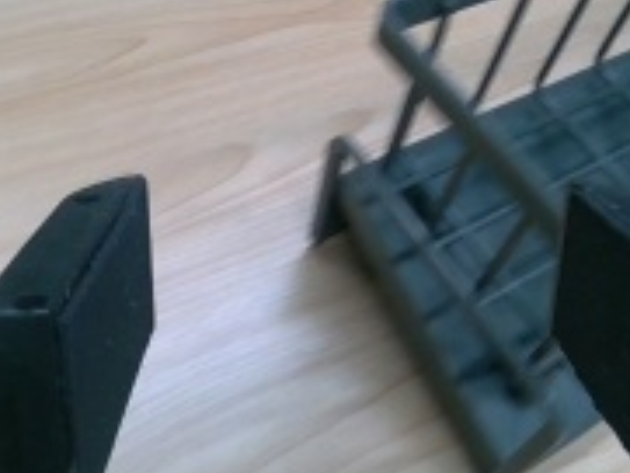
The camera sees the surface at (x=370, y=356) at a depth of 23.3 cm.
The distance from the camera to the surface at (x=127, y=5) is 29.6 cm.
Checking the surface at (x=113, y=53) against the surface at (x=221, y=325), the one with less depth is the surface at (x=221, y=325).
The surface at (x=530, y=210) has a depth from the camera of 14.8 cm.
Comparing the surface at (x=332, y=286) with the surface at (x=161, y=460), the nearer to the camera is the surface at (x=161, y=460).
